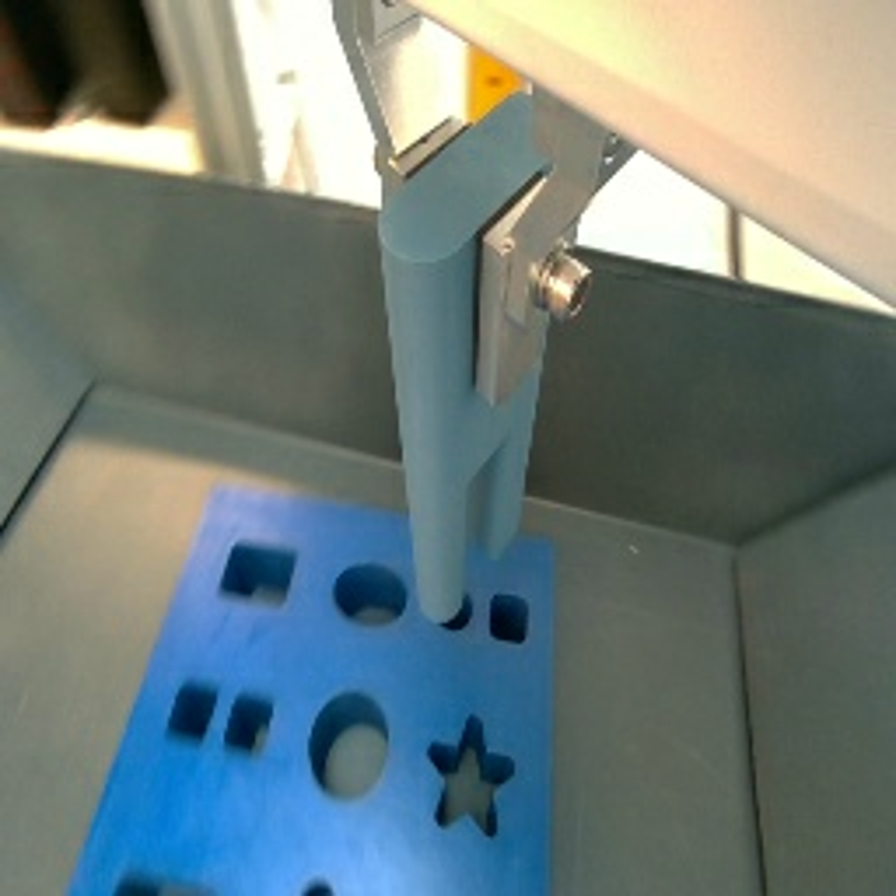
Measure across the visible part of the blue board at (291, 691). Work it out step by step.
Real size ≈ 23.0 cm
Endpoints: (141, 691), (551, 691)
Size in the image = 551 − 141 = 410 px
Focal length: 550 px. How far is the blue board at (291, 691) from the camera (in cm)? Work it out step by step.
Depth = focal length × real size / size in the image = 550 × 23.0 / 410 = 30.9 cm
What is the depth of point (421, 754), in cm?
29.1
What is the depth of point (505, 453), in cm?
18.9
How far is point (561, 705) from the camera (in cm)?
35.3
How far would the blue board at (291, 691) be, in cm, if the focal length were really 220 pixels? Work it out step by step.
Depth = focal length × real size / size in the image = 220 × 23.0 / 410 = 12.3 cm
